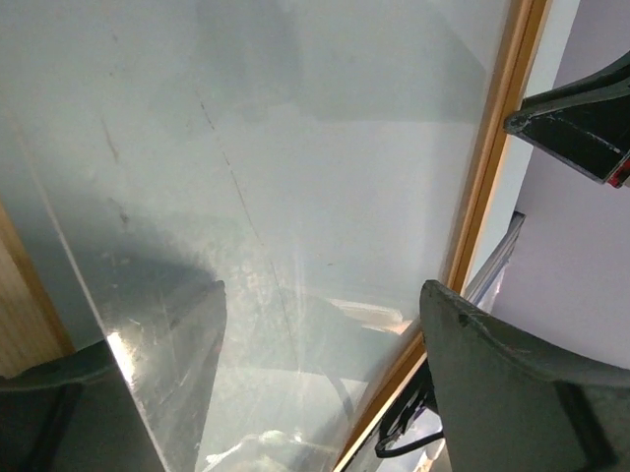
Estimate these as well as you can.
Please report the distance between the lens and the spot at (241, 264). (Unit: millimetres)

I'd estimate 155 millimetres.

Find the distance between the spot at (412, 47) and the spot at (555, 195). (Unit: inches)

They're about 20.5 inches apart.

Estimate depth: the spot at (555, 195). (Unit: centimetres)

Looks like 60.9 centimetres.

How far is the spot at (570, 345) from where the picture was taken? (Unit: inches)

Roughly 29.1 inches from the viewpoint.

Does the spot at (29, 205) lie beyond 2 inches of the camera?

Yep.

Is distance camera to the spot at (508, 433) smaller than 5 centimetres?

Nope.

